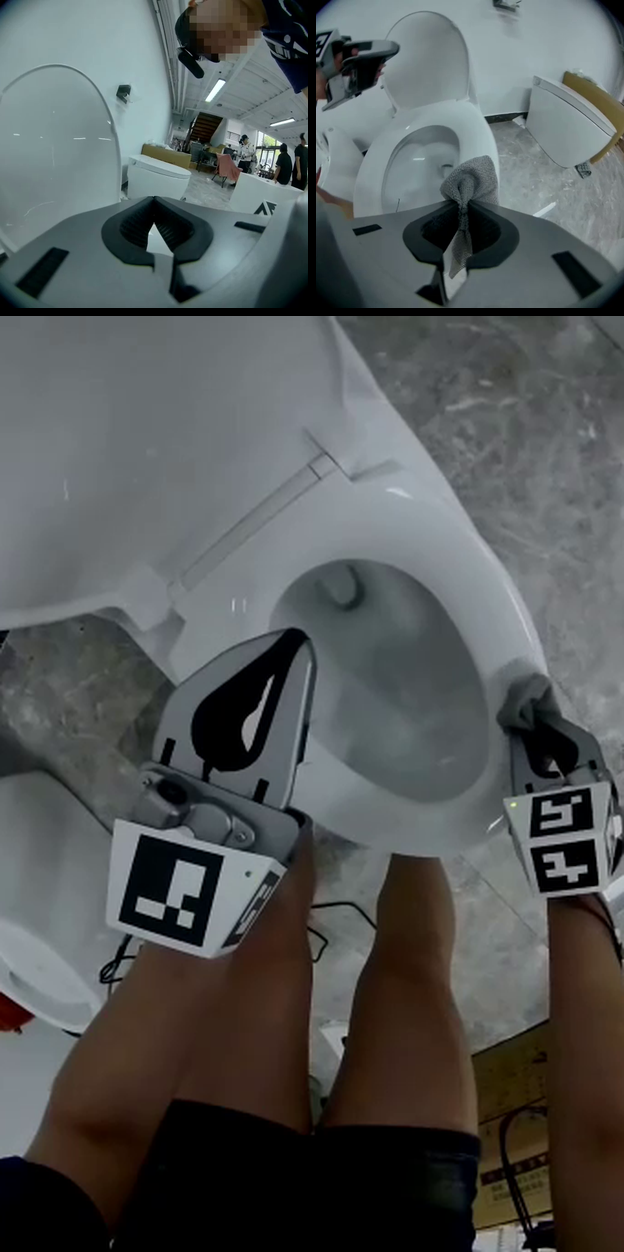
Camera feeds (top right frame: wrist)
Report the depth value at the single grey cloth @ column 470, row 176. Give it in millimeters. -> about 110 millimeters
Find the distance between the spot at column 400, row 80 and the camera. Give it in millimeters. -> about 243 millimeters
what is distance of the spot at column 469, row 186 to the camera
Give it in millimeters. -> about 106 millimeters
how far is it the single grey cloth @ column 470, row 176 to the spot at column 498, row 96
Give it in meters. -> about 0.874 meters
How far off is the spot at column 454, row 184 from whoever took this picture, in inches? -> about 4.0 inches
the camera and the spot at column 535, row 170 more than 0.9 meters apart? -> no
